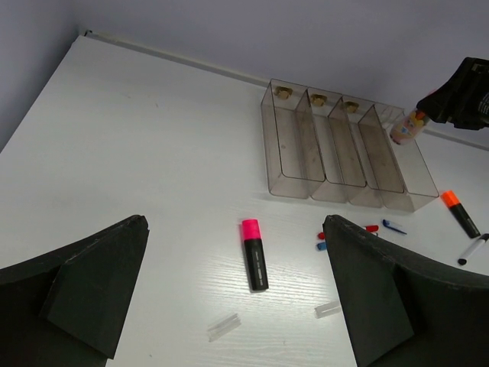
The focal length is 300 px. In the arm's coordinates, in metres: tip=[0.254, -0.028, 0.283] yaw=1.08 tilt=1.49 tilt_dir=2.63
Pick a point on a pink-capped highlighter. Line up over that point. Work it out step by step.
Pink-capped highlighter: pixel (252, 237)
Spot straight below the gripper: (182, 322)
Offset right in the picture ≈ 0.086 m
Offset up in the picture ≈ 0.116 m
Picture right, in the arm's axes = (cos(yaw), sin(yaw)) = (cos(1.08), sin(1.08)) = (0.471, 0.882)
Picture up, in the arm's axes = (-sin(yaw), cos(yaw)) = (-0.882, 0.471)
Move = offset right × picture right + offset up × picture up = 0.086 × (0.471, 0.882) + 0.116 × (-0.882, 0.471) = (-0.062, 0.130) m
Goal = tip + move = (0.254, -0.028) + (-0.062, 0.130) = (0.192, 0.102) m
Length of the move = √((-0.062)² + 0.130²) = 0.144 m
Lined up before moving (within 0.02 m)? 0.144 ≥ 0.02, so no
